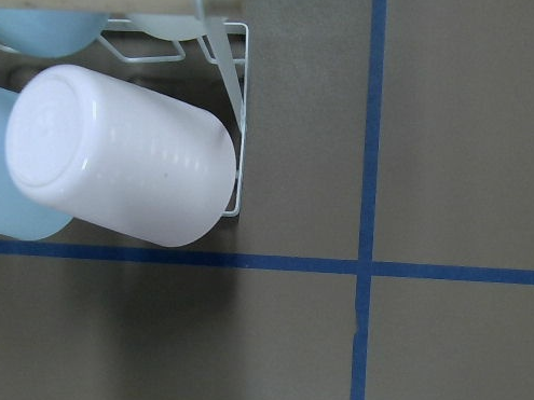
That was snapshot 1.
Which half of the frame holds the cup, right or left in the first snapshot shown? left
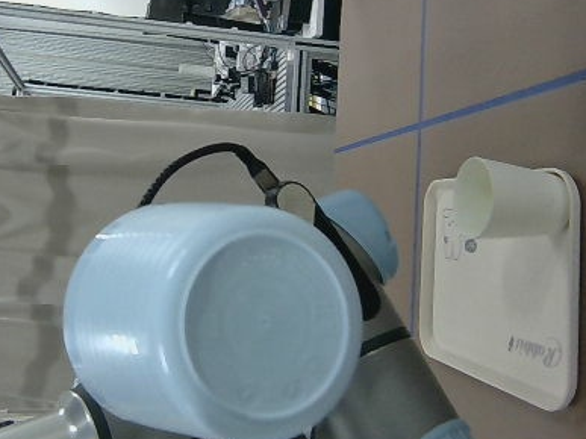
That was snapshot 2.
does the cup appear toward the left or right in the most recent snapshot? right
